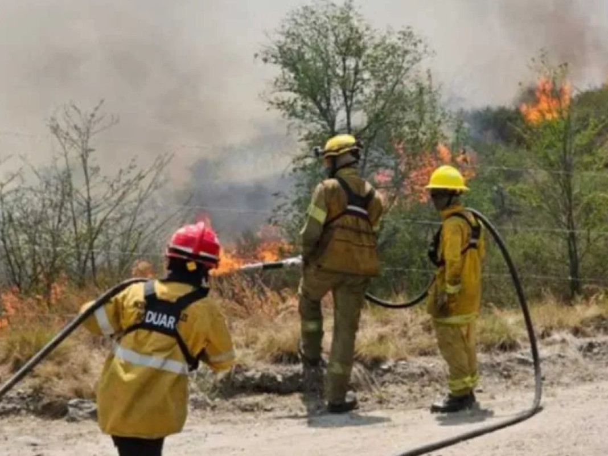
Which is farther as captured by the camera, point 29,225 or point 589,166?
point 589,166

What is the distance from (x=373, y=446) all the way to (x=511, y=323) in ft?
11.8

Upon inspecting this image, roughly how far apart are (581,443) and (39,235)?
10732mm

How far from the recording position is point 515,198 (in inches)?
950

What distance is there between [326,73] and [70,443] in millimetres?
23901

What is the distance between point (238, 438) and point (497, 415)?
1.82m

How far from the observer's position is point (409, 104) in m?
29.5

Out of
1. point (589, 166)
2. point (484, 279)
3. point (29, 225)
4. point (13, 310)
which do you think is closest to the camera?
point (13, 310)

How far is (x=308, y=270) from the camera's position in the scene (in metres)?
7.31

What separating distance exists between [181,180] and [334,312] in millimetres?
21550

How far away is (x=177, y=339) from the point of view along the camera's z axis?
4.25 metres

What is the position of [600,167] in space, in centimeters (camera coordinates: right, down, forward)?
(706, -145, 2368)

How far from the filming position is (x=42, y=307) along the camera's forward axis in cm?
939

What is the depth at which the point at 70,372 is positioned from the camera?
728 cm

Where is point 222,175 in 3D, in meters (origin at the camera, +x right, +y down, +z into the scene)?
(-3.51, -2.27, 42.71)

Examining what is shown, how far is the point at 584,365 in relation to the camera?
867 centimetres

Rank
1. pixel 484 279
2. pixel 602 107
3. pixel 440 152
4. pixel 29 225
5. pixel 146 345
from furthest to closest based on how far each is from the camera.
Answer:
pixel 602 107 → pixel 440 152 → pixel 484 279 → pixel 29 225 → pixel 146 345

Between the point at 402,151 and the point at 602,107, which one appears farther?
the point at 602,107

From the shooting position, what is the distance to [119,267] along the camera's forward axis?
14.4 metres

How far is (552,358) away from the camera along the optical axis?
28.3 feet

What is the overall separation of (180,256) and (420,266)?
20.1m

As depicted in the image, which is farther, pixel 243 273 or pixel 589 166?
pixel 589 166

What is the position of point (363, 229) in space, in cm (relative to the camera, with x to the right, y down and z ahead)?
(43, 1, 723)
